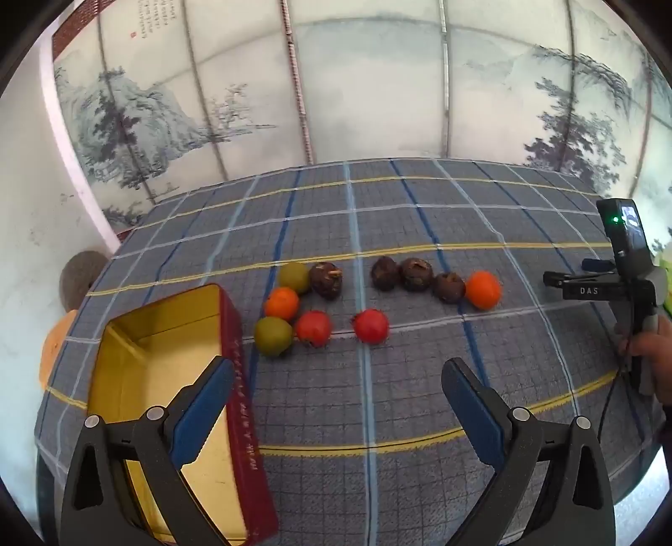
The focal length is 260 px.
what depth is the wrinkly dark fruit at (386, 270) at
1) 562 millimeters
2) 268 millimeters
2
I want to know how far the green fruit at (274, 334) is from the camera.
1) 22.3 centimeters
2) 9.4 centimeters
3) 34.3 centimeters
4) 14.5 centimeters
1
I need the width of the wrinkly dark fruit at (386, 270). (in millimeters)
30 millimeters
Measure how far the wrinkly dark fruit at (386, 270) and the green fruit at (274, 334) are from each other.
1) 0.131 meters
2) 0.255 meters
1
